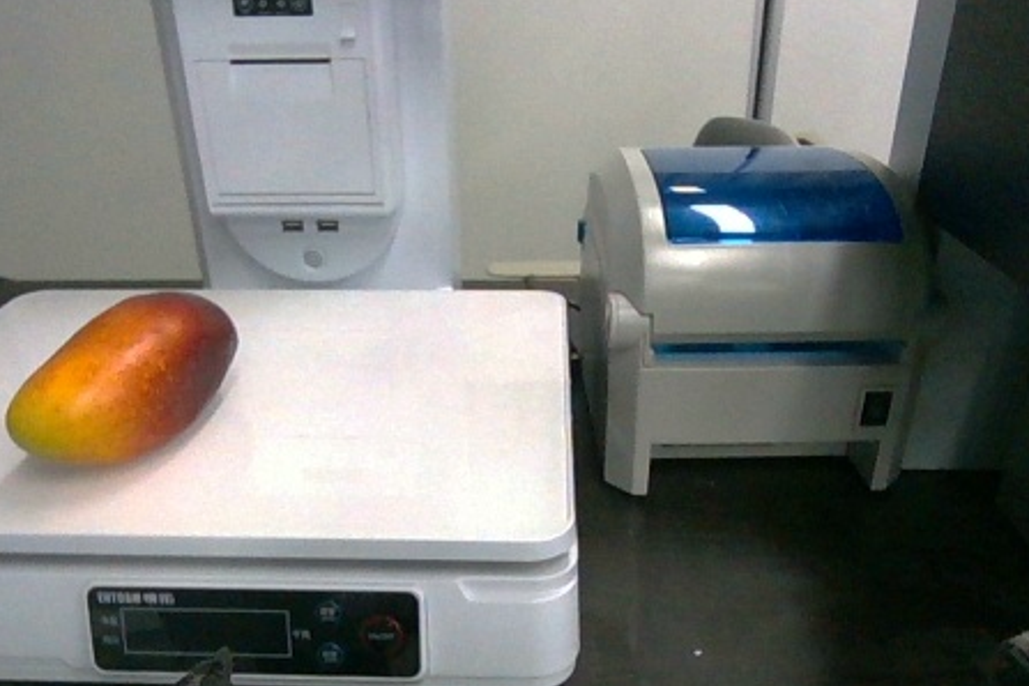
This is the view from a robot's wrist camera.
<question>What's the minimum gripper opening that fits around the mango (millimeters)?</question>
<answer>59</answer>
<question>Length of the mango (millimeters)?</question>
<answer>102</answer>
